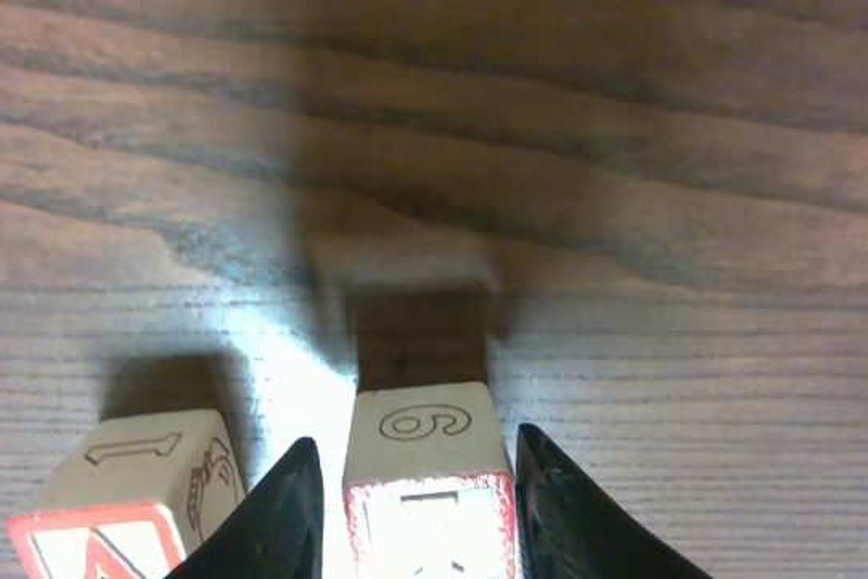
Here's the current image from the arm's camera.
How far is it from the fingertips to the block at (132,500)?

Approximately 48mm.

